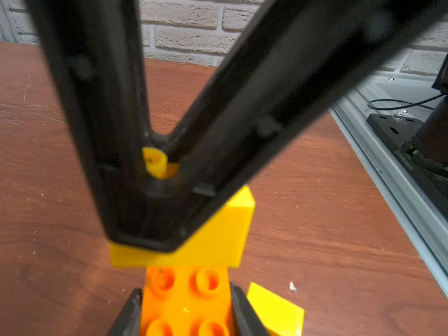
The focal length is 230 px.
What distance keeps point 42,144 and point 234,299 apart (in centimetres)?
25.0

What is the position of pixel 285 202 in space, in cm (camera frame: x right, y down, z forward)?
(5.3, 2.9, 21.6)

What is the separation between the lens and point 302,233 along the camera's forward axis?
195mm

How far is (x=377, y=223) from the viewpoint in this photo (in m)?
0.219

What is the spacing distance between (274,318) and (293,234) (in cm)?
7.7

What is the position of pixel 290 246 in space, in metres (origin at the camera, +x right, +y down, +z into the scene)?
(0.049, 0.056, 0.184)

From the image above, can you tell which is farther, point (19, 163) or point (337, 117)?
point (337, 117)

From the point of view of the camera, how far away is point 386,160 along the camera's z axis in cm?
30.3

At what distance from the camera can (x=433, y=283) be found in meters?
0.186

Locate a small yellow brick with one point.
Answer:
[205, 241]

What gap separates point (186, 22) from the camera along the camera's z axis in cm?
46.1

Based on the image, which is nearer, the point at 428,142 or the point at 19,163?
the point at 19,163

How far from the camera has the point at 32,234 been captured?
0.150 meters

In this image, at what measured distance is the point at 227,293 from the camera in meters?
0.088

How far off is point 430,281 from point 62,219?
0.897 feet

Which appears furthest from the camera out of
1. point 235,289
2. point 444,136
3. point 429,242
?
point 444,136

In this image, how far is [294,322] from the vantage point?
126 mm

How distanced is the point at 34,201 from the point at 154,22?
41.8cm
